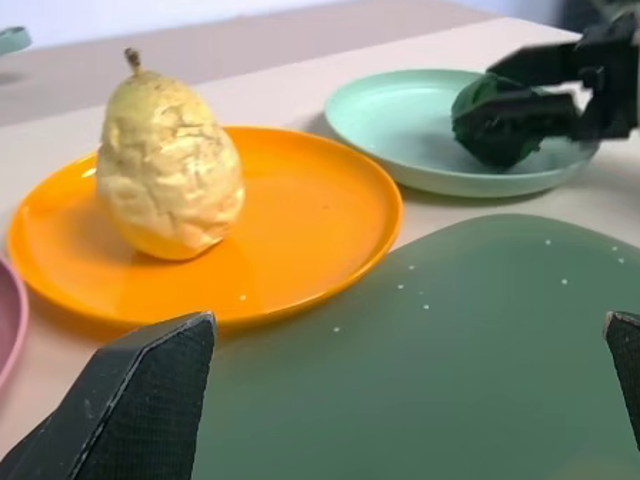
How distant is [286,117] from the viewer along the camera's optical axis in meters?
0.45

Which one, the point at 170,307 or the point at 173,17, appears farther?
the point at 173,17

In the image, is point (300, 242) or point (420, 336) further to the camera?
point (300, 242)

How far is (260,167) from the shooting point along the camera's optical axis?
0.36 meters

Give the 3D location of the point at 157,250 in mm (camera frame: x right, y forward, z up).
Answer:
(-75, 269, -5)

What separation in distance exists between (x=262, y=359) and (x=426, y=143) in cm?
23.3

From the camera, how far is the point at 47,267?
0.27 metres

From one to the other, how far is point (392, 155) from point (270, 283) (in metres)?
0.16

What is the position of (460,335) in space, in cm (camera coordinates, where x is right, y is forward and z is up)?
(6.0, 23.6, -4.1)

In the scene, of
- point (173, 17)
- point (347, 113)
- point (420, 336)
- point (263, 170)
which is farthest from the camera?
point (173, 17)

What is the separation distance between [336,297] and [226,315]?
0.05 metres

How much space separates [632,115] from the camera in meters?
0.31

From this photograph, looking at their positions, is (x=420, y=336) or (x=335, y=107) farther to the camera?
(x=335, y=107)

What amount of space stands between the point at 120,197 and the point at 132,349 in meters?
0.19

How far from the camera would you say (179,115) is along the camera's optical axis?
0.839 feet

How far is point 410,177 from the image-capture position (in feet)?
1.11

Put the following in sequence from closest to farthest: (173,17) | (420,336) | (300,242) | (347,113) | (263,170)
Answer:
(420,336), (300,242), (263,170), (347,113), (173,17)

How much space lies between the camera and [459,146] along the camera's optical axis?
398mm

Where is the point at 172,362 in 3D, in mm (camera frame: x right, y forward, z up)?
(-21, 82, -18)

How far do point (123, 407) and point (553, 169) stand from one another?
1.142ft

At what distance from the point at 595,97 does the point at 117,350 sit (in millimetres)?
314

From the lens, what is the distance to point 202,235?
0.893 ft

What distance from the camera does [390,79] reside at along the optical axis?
47.0cm
